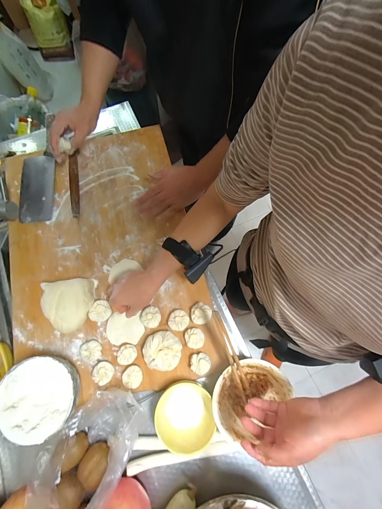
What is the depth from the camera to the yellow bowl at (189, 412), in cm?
46.1
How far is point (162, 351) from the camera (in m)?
0.46
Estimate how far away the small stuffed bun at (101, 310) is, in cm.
50.5
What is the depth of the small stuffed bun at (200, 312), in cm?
50.3
